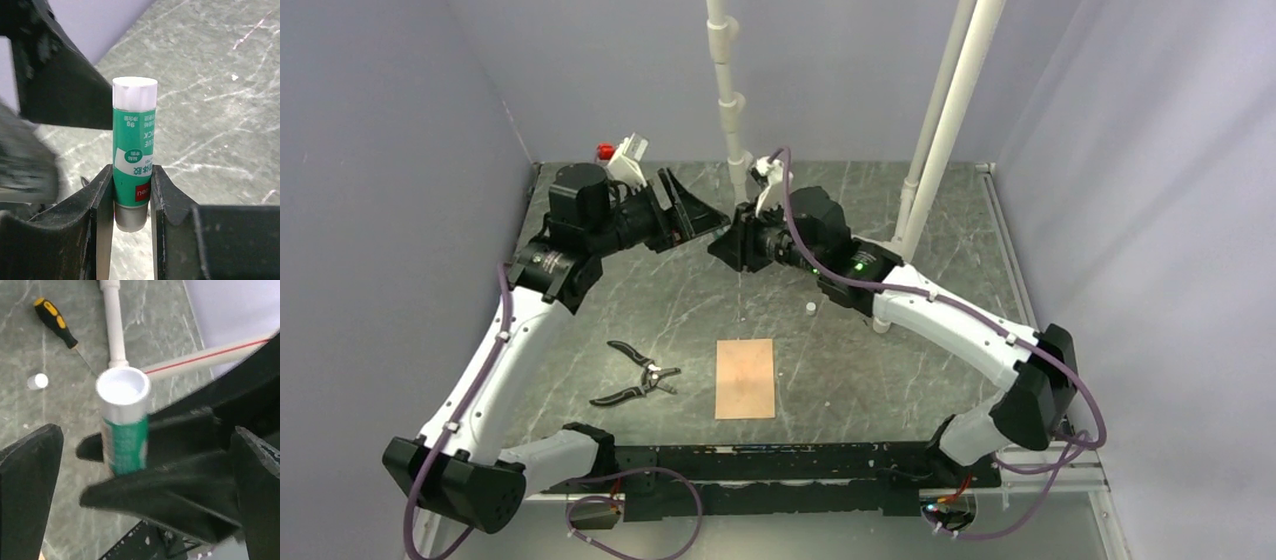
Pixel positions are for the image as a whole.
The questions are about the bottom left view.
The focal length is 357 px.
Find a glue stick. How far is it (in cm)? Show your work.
Position in the image: (123, 425)
Edges: (103, 422), (147, 416)
Apparent span = √((147 - 103)² + (422 - 416)²) = 44 px
Physical span ≈ 1.7 cm
Depth = focal length · physical span / apparent span = 357 · 1.7 / 44 = 13.8 cm
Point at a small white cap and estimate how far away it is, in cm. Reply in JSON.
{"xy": [36, 382], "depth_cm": 46.6}
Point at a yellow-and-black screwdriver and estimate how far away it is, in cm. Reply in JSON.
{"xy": [54, 323], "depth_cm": 50.3}
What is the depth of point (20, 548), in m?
0.105
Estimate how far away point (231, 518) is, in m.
0.167
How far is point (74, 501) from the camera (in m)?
0.504
